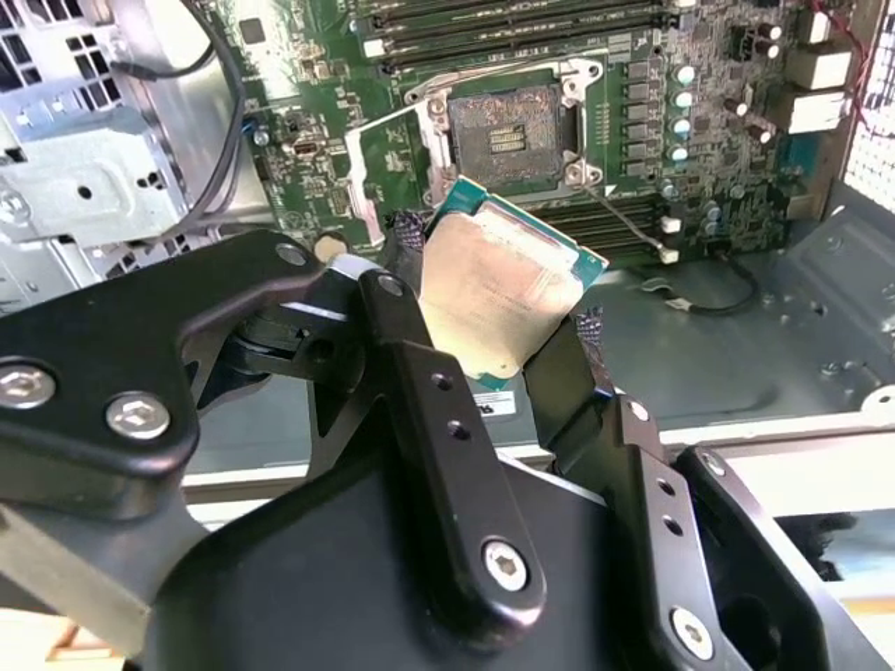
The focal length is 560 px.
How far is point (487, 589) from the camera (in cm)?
5.8
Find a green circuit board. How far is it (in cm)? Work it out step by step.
Position in the image: (480, 73)
Endpoints: (262, 132), (747, 132)
Size in the image = 747 − 262 = 485 px
True size ≈ 26.5 cm
Distance = focal length × true size / size in the image = 560 × 26.5 / 485 = 30.6 cm
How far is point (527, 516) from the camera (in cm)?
7.9
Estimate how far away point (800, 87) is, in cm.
26.7
